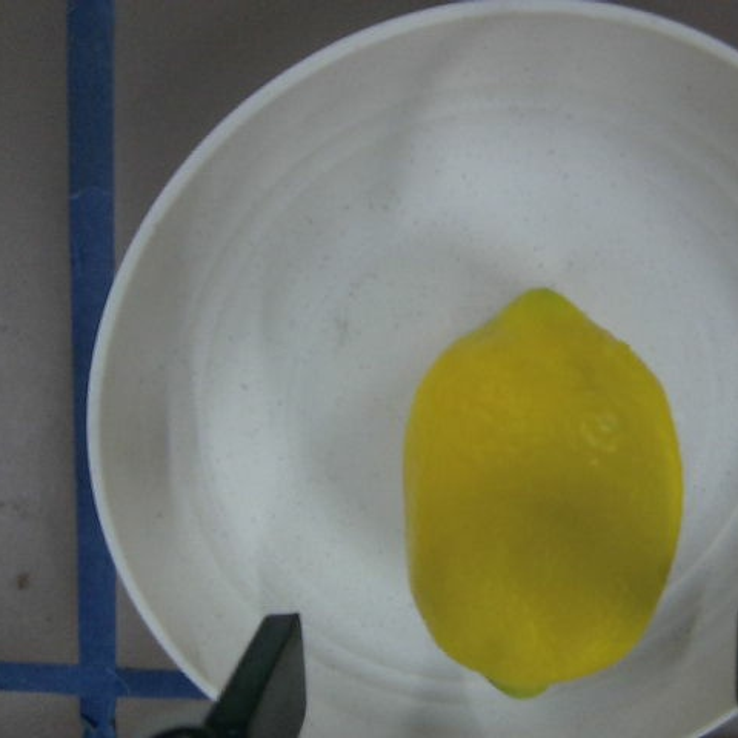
alignment offset from the gripper axis to the bowl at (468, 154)	1.1cm left, then 10.7cm up.
the lemon vertical misalignment, end effector frame	4.2cm up.
gripper approach distance the bowl	2.2cm.
the lemon lateral displacement relative to the gripper	0.3cm right.
